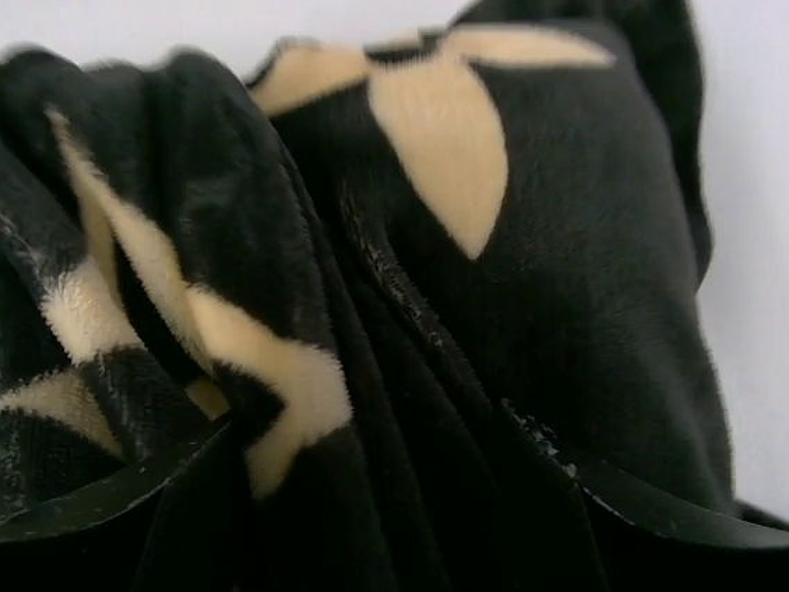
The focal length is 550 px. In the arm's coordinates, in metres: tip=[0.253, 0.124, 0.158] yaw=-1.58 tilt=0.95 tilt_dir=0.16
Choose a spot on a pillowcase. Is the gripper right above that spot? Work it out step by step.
Pillowcase: pixel (404, 316)
Spot straight below the gripper: (375, 409)
Offset right in the image ≈ 0.011 m
Offset up in the image ≈ 0.023 m
Image right, in the arm's axes = (cos(yaw), sin(yaw)) = (cos(-1.58), sin(-1.58)) = (-0.009, -1.000)
Image up, in the arm's axes = (-sin(yaw), cos(yaw)) = (1.000, -0.009)
Move = offset right * image right + offset up * image up = 0.011 * (-0.009, -1.000) + 0.023 * (1.000, -0.009) = (0.023, -0.011) m
Goal = tip + move = (0.253, 0.124) + (0.023, -0.011) = (0.276, 0.113) m
Length of the move = sqrt(0.023^2 + (-0.011)^2) = 0.025 m
Lined up (within 0.02 m)? 0.025 >= 0.02, so no
